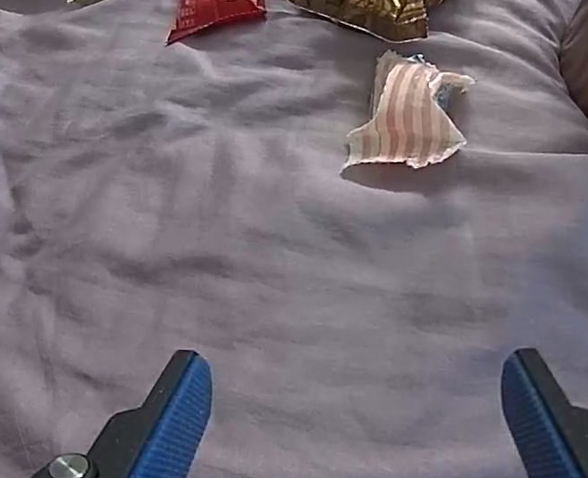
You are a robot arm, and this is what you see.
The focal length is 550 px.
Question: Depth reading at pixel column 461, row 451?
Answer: 6.3 in

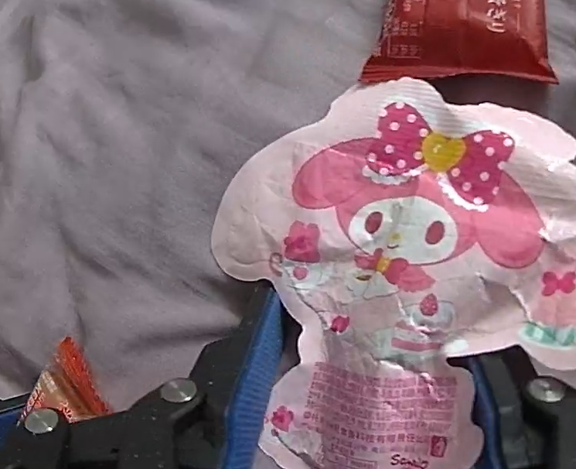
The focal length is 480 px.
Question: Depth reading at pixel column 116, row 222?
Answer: 5.2 in

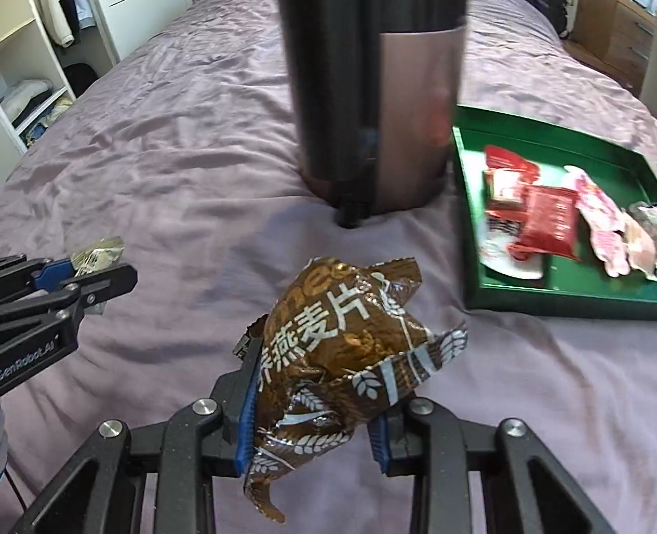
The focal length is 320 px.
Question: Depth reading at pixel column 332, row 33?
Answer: 3.9 in

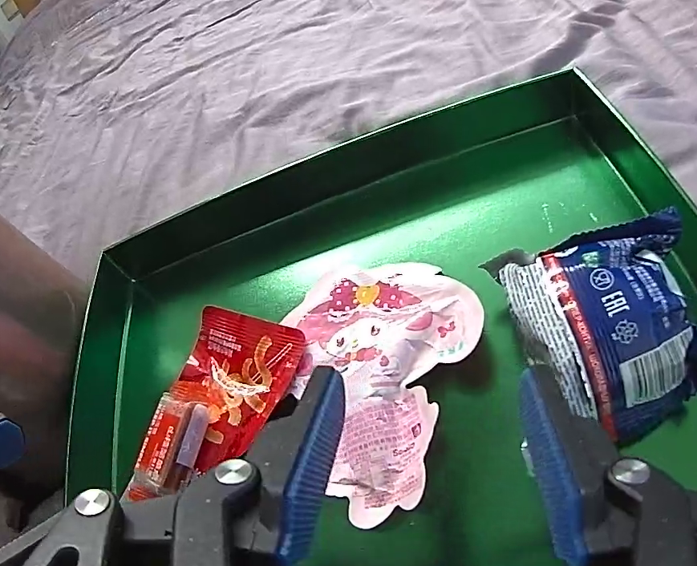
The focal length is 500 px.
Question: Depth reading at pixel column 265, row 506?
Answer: 3.1 in

